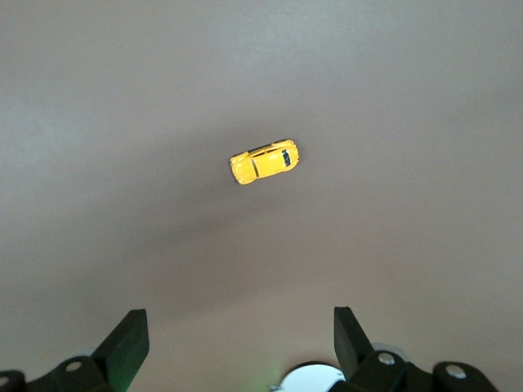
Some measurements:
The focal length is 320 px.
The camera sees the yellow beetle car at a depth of 47.9cm.
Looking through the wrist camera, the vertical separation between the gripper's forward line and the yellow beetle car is 8.3cm up.
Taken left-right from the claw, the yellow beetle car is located 3.7cm right.
